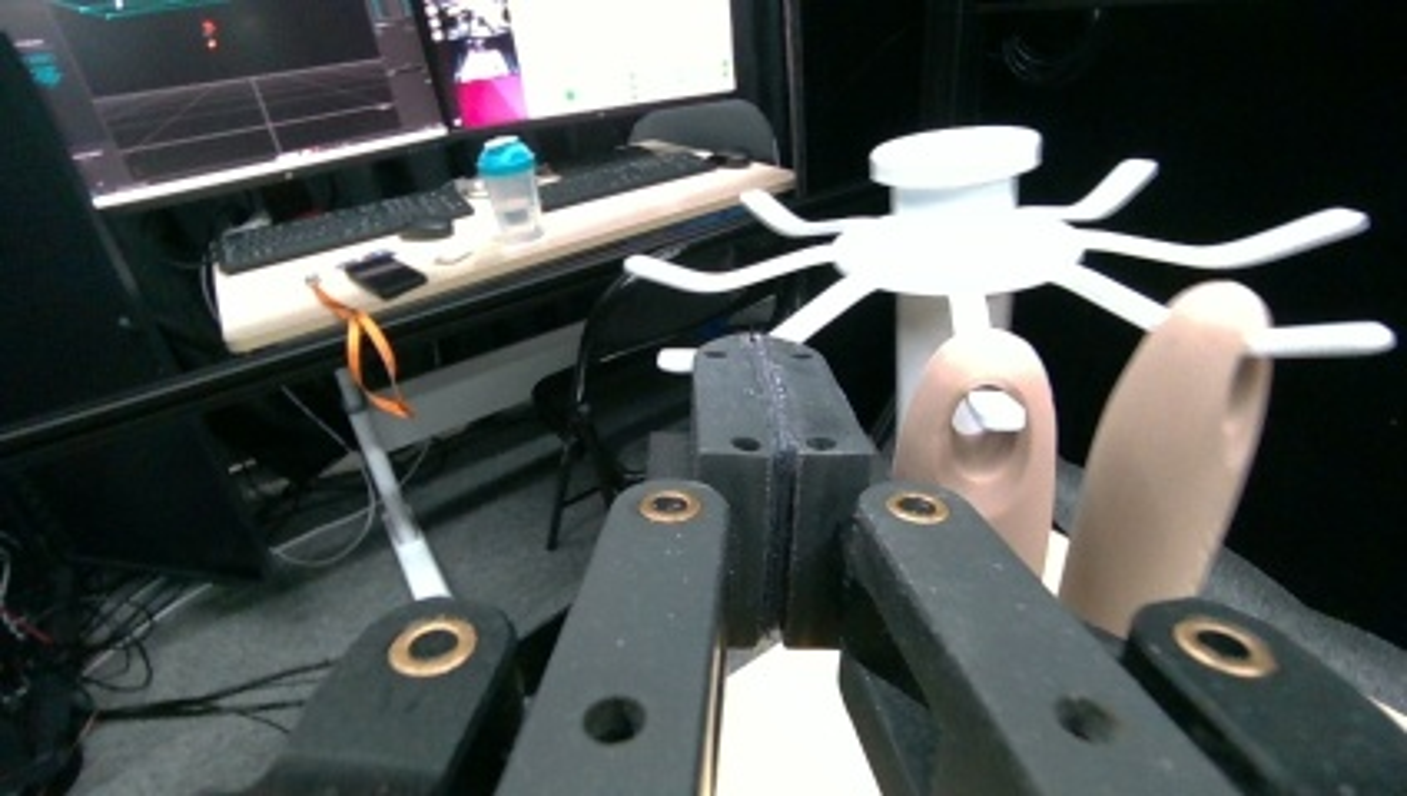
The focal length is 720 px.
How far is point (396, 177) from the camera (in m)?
1.504
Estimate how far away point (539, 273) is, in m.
1.059
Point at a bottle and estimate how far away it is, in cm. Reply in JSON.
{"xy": [509, 187], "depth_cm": 114.3}
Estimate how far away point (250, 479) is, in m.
1.912
